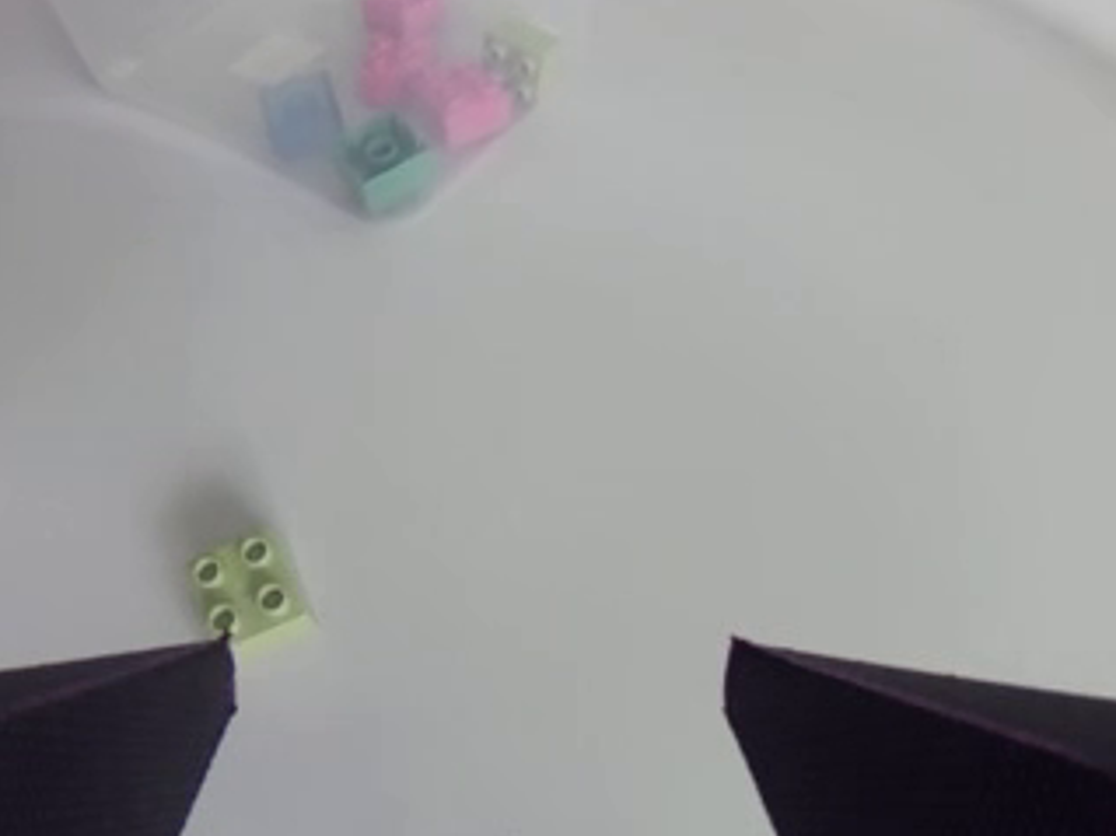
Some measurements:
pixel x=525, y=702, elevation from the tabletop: 0.0 cm
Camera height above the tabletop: 23.8 cm
